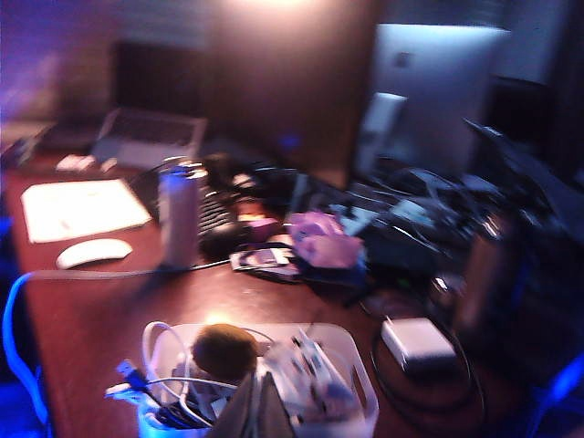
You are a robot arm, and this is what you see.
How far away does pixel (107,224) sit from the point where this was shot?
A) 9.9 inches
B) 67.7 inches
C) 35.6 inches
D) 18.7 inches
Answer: C) 35.6 inches
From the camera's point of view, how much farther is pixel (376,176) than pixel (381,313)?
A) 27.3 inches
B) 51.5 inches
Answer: A) 27.3 inches
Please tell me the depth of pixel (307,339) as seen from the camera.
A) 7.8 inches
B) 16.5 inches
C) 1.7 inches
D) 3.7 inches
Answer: B) 16.5 inches
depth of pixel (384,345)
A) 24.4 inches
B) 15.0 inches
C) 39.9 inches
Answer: A) 24.4 inches
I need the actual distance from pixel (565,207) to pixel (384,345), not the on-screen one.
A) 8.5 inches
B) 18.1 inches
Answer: B) 18.1 inches
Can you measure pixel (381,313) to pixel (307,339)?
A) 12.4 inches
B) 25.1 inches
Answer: A) 12.4 inches
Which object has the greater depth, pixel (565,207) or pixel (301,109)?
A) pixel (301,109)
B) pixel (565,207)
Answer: A) pixel (301,109)
